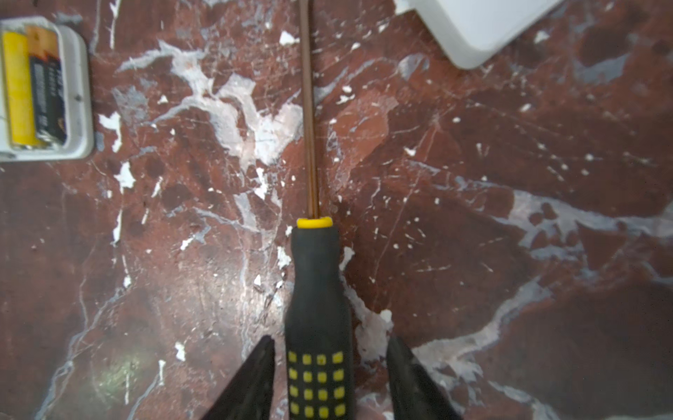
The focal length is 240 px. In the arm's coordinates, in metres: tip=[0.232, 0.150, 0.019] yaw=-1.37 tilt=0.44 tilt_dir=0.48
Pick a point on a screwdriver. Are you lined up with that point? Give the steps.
Screwdriver: pixel (319, 338)
Spot straight below the gripper: (325, 347)
Error right in the picture ≈ -0.001 m
Error up in the picture ≈ 0.009 m
Picture right, in the arm's axes = (cos(yaw), sin(yaw)) = (cos(-1.37), sin(-1.37)) = (0.199, -0.980)
Picture up, in the arm's axes = (-sin(yaw), cos(yaw)) = (0.980, 0.199)
Move = error right × picture right + error up × picture up = -0.001 × (0.199, -0.980) + 0.009 × (0.980, 0.199) = (0.009, 0.003) m
Goal = tip + move = (0.232, 0.150) + (0.009, 0.003) = (0.241, 0.153) m
Distance to move = √(0.009² + 0.003²) = 0.009 m
Lined up (within 0.02 m)? 0.009 < 0.02, so yes
